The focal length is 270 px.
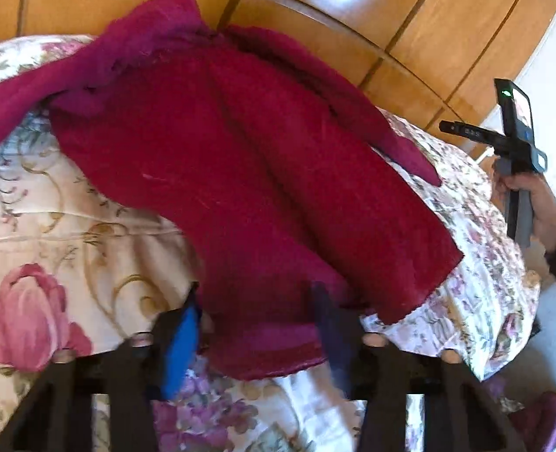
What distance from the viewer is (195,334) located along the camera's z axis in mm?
96

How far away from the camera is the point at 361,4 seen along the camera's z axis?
0.407 metres

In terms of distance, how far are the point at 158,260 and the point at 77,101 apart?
0.139 metres

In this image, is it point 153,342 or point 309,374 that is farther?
point 309,374

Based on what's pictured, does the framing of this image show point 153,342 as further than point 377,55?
No

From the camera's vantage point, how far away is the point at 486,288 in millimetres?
311

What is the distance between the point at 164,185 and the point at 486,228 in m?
0.703

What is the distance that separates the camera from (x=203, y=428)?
0.287 ft

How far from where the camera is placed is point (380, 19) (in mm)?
446

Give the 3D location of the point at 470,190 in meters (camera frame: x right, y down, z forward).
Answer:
(0.613, -0.108, 0.697)

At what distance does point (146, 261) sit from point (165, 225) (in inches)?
1.10

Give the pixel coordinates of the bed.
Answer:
(17, 236)

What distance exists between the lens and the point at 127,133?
0.157 m

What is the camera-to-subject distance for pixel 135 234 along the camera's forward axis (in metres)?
0.133

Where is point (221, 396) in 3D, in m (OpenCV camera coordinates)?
(-0.024, 0.075, 0.101)

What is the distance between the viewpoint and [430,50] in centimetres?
54.3

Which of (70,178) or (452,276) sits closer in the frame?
(70,178)

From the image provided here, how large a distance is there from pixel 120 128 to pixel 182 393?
0.168m
